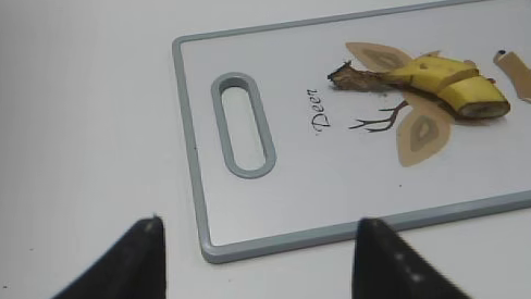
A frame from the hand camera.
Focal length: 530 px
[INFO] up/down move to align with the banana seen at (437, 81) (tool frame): 5 cm down
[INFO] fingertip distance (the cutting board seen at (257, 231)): 25 cm
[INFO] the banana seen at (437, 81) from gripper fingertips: 35 cm
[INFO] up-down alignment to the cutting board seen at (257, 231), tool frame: 13 cm down
